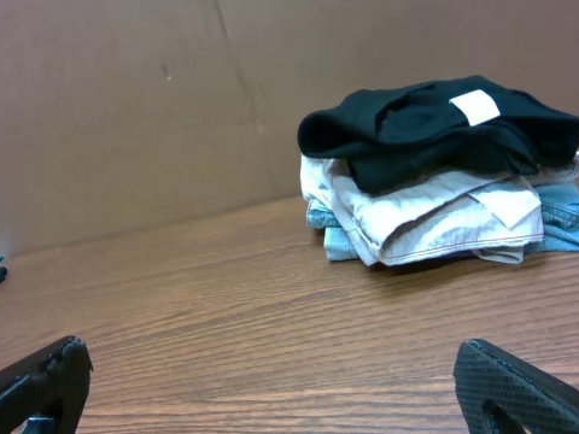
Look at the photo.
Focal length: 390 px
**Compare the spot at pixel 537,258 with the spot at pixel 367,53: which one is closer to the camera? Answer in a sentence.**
Out of the spot at pixel 537,258 and the spot at pixel 367,53, closest to the camera is the spot at pixel 537,258.

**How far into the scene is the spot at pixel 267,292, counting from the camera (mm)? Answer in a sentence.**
The photo places the spot at pixel 267,292 at a depth of 434 mm.

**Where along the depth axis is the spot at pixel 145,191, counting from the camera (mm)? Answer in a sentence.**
The depth of the spot at pixel 145,191 is 651 mm.

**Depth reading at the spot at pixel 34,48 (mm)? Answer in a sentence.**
The spot at pixel 34,48 lies at roughly 536 mm from the camera.

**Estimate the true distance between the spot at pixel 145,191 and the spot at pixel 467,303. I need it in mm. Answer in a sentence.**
The distance from the spot at pixel 145,191 to the spot at pixel 467,303 is 516 mm.

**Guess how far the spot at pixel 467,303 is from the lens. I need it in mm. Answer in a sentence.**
In camera coordinates, the spot at pixel 467,303 has a depth of 345 mm.

